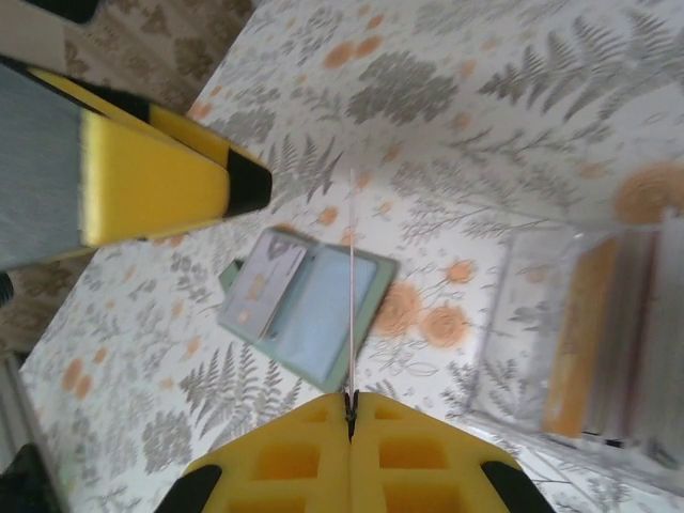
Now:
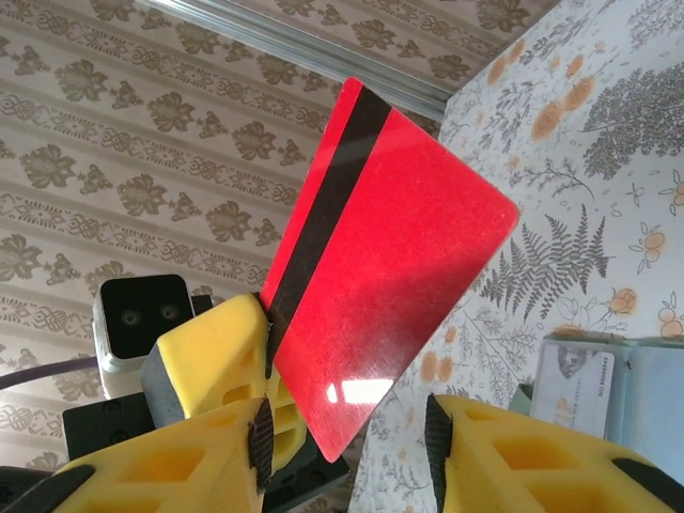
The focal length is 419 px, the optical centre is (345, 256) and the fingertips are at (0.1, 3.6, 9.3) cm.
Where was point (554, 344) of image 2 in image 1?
[271, 234]
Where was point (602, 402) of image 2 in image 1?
[285, 280]
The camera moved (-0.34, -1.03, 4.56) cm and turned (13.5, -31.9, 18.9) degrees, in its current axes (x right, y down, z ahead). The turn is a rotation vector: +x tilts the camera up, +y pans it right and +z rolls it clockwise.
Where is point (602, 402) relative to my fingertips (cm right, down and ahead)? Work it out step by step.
Match in image 1: (285, 280)
Lens distortion: too large to triangulate
Depth by eye ≈ 25.8 cm
Right of the camera ≈ 16.1 cm
Down from the camera ≈ 9.1 cm
From the fingertips = (right, down, depth) - fingertips = (16.1, 9.1, 25.8) - (0.1, 3.6, 9.3) = (16.0, 5.5, 16.5) cm
Between the fingers? no
